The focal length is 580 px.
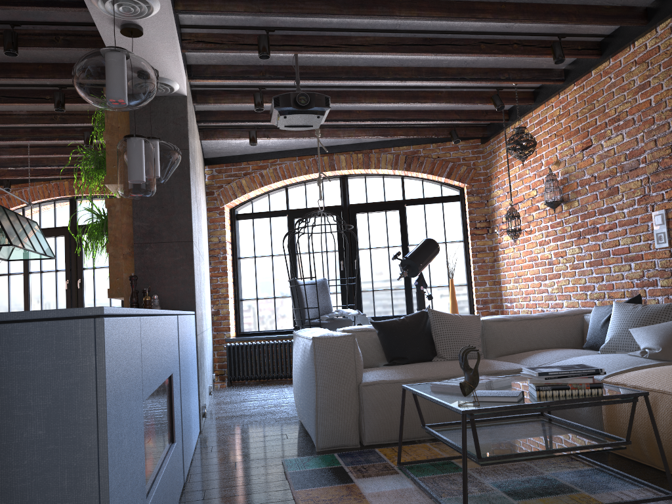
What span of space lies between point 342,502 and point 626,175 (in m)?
3.33

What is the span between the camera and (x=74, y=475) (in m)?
1.18

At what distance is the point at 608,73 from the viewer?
450cm

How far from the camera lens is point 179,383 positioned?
2801mm

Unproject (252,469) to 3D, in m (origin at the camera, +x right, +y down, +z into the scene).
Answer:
(-0.43, 1.11, 3.01)

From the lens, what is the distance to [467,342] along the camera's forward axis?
3.99 meters

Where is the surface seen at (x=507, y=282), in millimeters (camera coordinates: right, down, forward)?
(1861, 290, 6311)

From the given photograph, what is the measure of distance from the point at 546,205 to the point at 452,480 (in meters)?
3.30

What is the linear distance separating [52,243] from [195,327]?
41.2 m

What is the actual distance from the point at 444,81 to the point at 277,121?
58.7 inches

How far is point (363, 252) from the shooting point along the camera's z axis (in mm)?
44888

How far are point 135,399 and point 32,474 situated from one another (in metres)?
0.39

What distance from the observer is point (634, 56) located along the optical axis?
4207mm

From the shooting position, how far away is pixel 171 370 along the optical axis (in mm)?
2449

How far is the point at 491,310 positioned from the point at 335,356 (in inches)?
146

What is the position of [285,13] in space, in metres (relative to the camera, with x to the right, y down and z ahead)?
(-0.31, -1.48, 3.55)

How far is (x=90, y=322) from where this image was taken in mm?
1209

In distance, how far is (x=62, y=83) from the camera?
465cm

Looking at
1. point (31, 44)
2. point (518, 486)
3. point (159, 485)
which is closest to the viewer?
point (159, 485)

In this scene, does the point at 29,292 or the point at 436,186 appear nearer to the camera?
the point at 29,292

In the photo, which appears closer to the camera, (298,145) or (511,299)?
(511,299)

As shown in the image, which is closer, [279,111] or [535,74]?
[279,111]

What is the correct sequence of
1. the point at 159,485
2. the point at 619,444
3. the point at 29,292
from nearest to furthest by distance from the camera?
the point at 159,485, the point at 619,444, the point at 29,292
